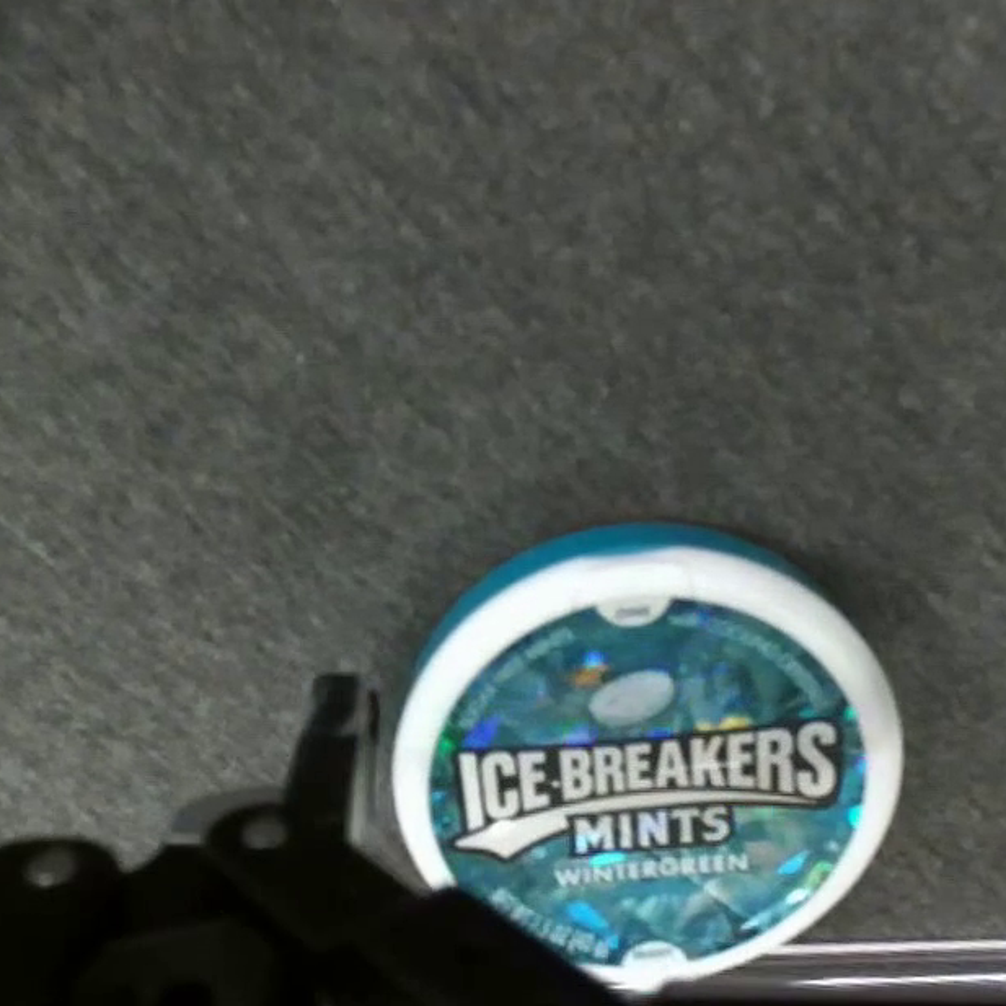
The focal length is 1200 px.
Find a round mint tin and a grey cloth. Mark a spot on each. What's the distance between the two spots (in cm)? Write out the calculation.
Round mint tin: at (648, 763), depth ≈ 18.5 cm
Grey cloth: at (46, 344), depth ≈ 17.3 cm
Gap across the image ≈ 10.8 cm
Depth gap = 18.5 - 17.3 = 1.2 cm
Total distance = sqrt(gap across the image^2 + depth gap^2) = sqrt(10.8^2 + 1.2^2) = 10.9 cm
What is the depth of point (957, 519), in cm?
18.5
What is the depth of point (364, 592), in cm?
18.9
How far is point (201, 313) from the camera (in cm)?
17.1
